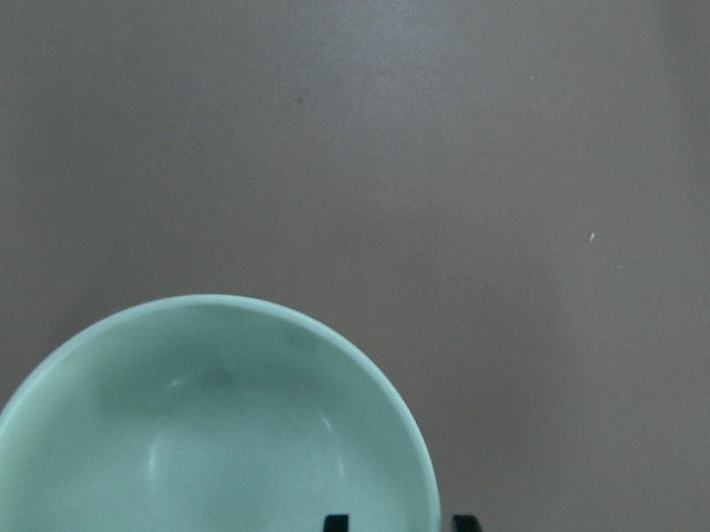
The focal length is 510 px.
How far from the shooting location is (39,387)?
0.15 metres

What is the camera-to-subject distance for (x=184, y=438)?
19.3 centimetres

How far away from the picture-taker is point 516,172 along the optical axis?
0.21m

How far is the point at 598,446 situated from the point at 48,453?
0.661 ft

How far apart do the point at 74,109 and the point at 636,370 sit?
25.5 centimetres

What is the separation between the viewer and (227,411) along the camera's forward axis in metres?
0.20

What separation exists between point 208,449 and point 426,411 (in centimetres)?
8.6

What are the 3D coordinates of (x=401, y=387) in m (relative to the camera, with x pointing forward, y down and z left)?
(0.206, 0.050, -0.018)

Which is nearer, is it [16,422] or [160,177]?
[16,422]

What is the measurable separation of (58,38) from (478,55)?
177mm

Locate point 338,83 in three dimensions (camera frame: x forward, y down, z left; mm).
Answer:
(216, -76, 7)

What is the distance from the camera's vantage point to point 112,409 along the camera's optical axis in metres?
0.18

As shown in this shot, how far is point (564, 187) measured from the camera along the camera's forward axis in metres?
0.21

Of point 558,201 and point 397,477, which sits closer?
point 397,477

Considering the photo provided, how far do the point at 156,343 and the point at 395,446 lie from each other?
8.2 cm

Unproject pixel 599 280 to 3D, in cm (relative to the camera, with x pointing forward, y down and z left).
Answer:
(21.3, 0.7, -10.1)

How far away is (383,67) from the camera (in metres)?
0.22

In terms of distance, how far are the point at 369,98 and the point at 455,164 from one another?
46 mm

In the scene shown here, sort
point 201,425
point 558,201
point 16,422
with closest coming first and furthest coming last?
point 16,422
point 201,425
point 558,201

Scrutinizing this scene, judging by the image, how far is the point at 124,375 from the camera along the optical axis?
6.74 inches

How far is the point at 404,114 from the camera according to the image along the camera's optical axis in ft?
0.71

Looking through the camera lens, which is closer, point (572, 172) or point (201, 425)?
point (201, 425)

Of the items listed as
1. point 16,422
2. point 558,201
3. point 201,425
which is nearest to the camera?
point 16,422
